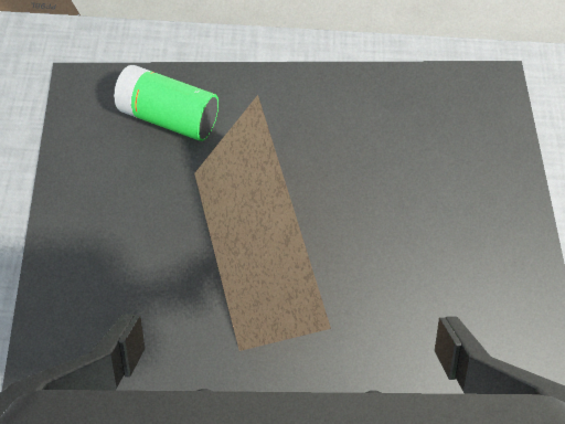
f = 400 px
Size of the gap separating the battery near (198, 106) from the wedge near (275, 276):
1.7 cm
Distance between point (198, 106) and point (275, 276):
12.3 cm
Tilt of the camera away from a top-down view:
16°
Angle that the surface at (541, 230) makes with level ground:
0°
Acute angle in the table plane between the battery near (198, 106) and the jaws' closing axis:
21°
